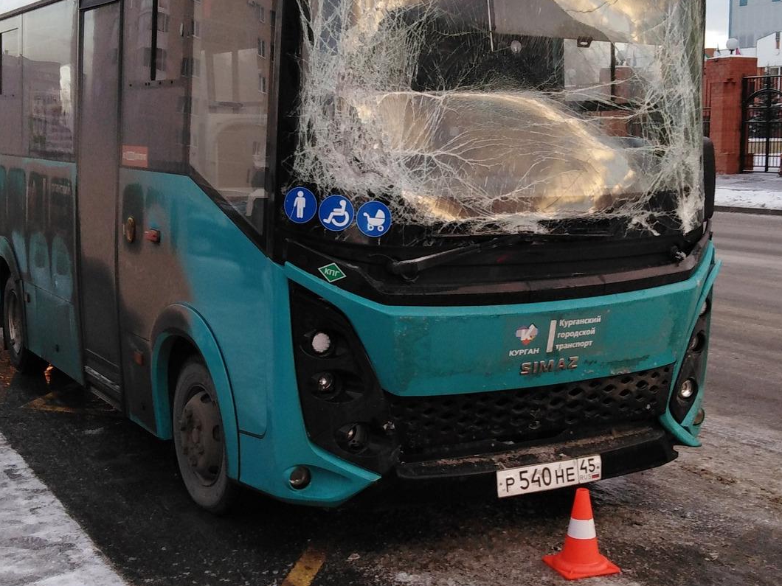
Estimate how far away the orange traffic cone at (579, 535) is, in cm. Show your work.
Edges: (578, 488), (612, 574)
Real size ≈ 37.4 cm
Apparent size = √((612 - 578)² + (574 - 488)²) = 92 px
Focal length ≈ 1050 px
Distance from the camera = focal length × real size / apparent size = 1050 × 37.4 / 92 = 426.8 cm
